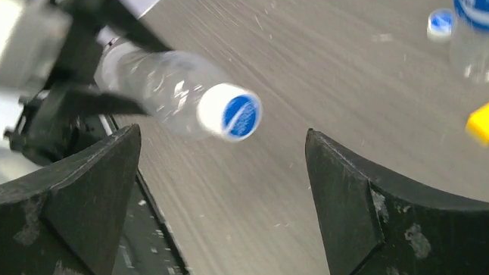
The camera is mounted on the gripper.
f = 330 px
The cap at <228, 110> has a width of 3.7 centimeters.
From where the picture was taken, the wider bottle at <182, 89> is about 21.4 centimeters away.
Taking depth into account, the wider bottle at <182, 89> and the cap at <228, 110> are 4.8 centimeters apart.
Relative to the camera, the cap at <228, 110> sits at a depth of 17.9 centimeters.
